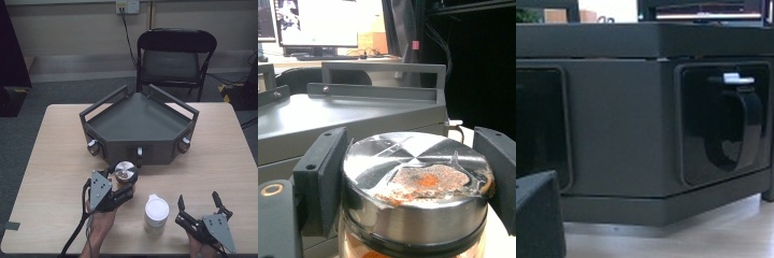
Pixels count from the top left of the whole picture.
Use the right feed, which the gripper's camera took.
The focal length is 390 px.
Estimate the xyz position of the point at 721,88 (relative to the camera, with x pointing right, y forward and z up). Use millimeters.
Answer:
(57, 287, 30)

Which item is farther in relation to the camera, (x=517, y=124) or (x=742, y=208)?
(x=742, y=208)

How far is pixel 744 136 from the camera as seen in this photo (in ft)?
0.954

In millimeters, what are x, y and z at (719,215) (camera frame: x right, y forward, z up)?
(67, 340, -78)

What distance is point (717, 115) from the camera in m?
0.289

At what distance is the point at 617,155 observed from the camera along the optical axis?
0.282 m

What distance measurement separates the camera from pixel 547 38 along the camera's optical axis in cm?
27.9

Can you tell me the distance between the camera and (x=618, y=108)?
0.274 meters

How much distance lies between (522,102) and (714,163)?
0.142m

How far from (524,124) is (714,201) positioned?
0.151 meters

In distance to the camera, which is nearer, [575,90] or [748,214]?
[575,90]

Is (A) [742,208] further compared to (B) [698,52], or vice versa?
(A) [742,208]

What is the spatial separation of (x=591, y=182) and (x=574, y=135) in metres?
0.036

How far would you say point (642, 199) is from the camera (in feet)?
0.926

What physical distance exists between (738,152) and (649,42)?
0.355ft

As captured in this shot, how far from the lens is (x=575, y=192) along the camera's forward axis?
0.297 metres

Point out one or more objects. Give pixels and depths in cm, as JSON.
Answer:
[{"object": "box", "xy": [572, 115], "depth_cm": 28.5}]

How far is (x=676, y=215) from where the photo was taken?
285 millimetres
